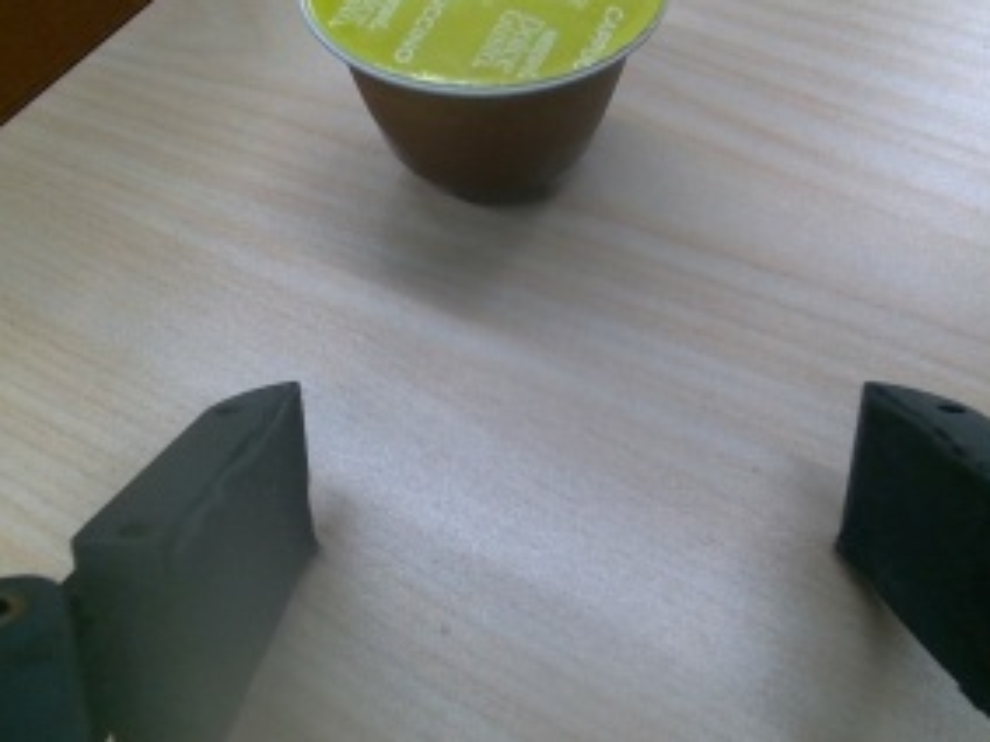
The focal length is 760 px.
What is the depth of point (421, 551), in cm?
10.5
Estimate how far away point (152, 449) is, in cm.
11.2
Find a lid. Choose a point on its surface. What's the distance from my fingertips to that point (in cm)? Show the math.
Where the fingertips would meet: at (573, 428), depth ≈ 11.2 cm
Lid: at (446, 26), depth ≈ 10.1 cm
Forward = object depth - fingertip depth = 10.1 - 11.2 = -1.1 cm
Right of the fingertips ≈ -1.8 cm
Down from the fingertips ≈ -5.4 cm
Total distance = √(forward² + right² + down²) = √((-1.1)² + (-1.8)² + (-5.4)²) = 5.8 cm
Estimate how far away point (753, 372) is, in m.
0.118
